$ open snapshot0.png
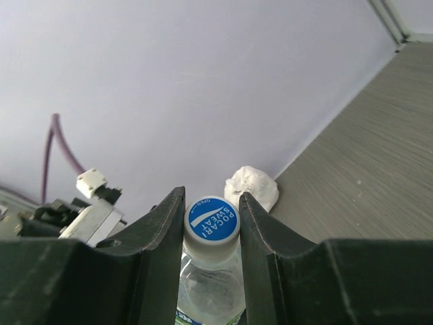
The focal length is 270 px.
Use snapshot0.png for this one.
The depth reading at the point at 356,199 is 553 millimeters.
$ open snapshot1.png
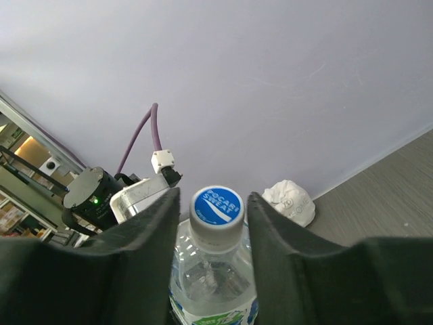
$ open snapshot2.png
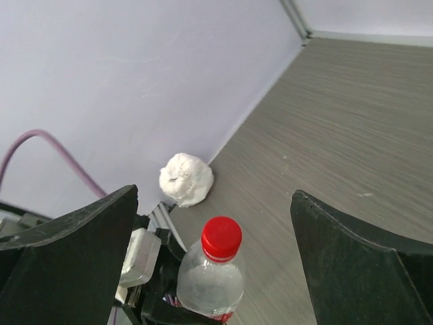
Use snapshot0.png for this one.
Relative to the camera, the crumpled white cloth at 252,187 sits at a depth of 705 millimeters.
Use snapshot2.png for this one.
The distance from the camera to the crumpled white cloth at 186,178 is 712 millimeters.
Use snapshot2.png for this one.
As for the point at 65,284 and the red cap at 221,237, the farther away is the red cap at 221,237.
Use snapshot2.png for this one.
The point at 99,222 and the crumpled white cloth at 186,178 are 611 millimeters apart.
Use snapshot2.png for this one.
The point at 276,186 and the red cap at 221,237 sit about 441 millimeters from each other.
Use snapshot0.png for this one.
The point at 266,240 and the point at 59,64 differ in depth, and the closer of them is the point at 266,240.
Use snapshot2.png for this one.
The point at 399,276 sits 60 millimeters from the camera.
